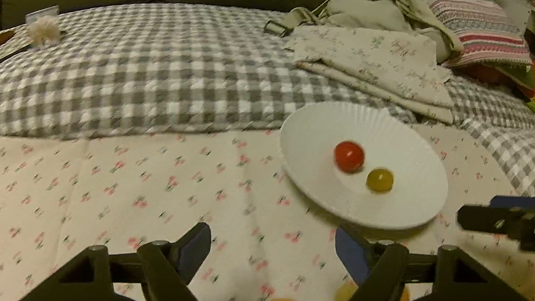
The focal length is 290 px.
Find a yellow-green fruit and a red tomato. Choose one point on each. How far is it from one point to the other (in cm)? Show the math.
Yellow-green fruit: at (380, 180), depth ≈ 31.4 cm
Red tomato: at (349, 155), depth ≈ 32.9 cm
Difference across the image ≈ 4.3 cm
Depth difference = 32.9 - 31.4 = 1.5 cm
Straight-line distance = √(difference across the image² + depth difference²) = √(4.3² + 1.5²) = 4.6 cm
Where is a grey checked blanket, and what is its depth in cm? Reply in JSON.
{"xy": [140, 73], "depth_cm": 34.7}
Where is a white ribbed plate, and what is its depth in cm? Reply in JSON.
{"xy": [309, 131], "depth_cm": 35.6}
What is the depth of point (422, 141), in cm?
35.9
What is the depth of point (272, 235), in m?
0.269
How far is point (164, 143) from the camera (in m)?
0.340
